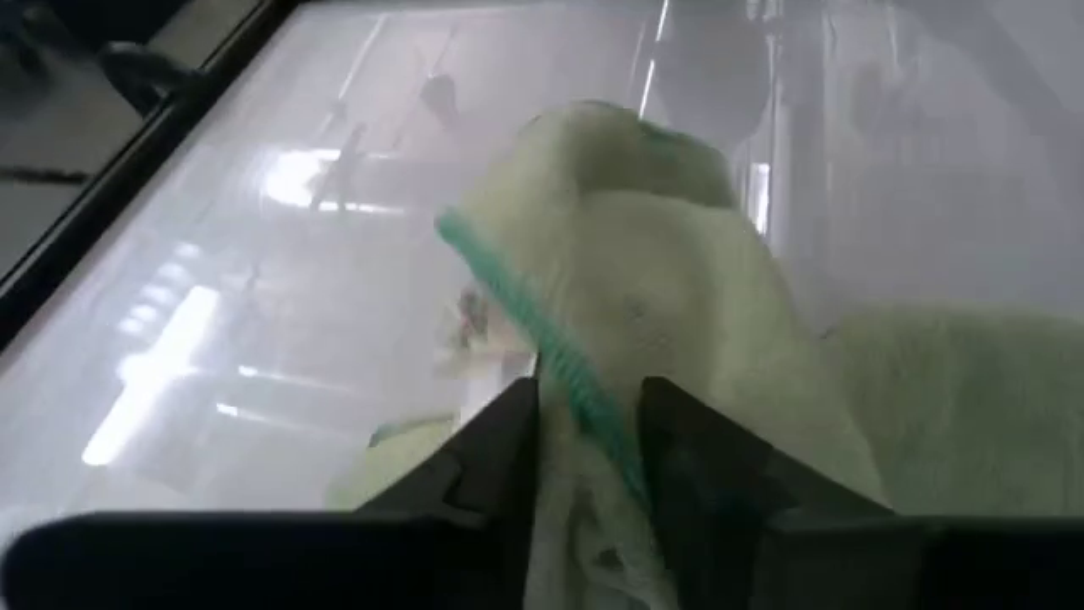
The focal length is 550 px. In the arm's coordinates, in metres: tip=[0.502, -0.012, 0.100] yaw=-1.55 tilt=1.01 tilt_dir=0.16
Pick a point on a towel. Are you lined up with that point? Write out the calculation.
Towel: pixel (644, 322)
Where the gripper would land if it went straight down: (597, 405)
Error right in the picture ≈ 0.011 m
Error up in the picture ≈ 0.017 m
Picture right, in the arm's axes = (cos(yaw), sin(yaw)) = (cos(-1.55), sin(-1.55)) = (0.021, -1.000)
Picture up, in the arm's axes = (-sin(yaw), cos(yaw)) = (1.000, 0.021)
Move = error right × picture right + error up × picture up = 0.011 × (0.021, -1.000) + 0.017 × (1.000, 0.021) = (0.017, -0.011) m
New position = tip + move = (0.502, -0.012) + (0.017, -0.011) = (0.519, -0.023) m
Length of the move = √(0.017² + (-0.011)²) = 0.02025 m
Lined up (within 0.02 m)? 0.02025 ≥ 0.02, so no
